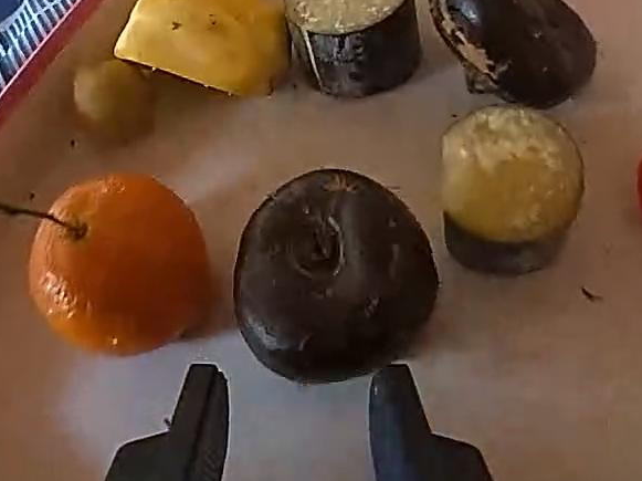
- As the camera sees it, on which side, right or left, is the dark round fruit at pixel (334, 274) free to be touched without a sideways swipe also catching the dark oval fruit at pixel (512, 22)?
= left
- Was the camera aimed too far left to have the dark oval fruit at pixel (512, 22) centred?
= yes
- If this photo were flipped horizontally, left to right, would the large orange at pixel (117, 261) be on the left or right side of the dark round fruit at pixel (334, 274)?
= right
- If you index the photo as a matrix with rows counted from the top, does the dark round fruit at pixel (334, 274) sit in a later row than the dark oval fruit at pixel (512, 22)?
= yes
